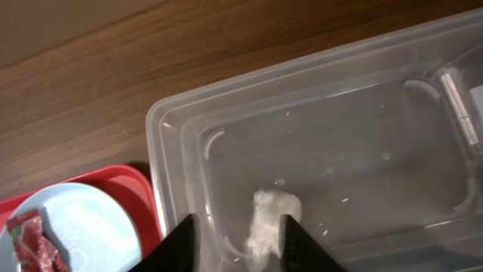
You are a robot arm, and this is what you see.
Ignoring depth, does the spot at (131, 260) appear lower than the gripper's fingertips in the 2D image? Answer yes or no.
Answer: yes
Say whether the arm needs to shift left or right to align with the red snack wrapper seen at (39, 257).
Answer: left
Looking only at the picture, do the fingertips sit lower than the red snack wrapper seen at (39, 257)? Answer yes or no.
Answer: no
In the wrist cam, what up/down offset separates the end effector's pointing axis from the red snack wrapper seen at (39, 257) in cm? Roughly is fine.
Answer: down 18
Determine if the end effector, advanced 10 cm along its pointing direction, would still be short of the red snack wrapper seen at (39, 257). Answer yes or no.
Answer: yes
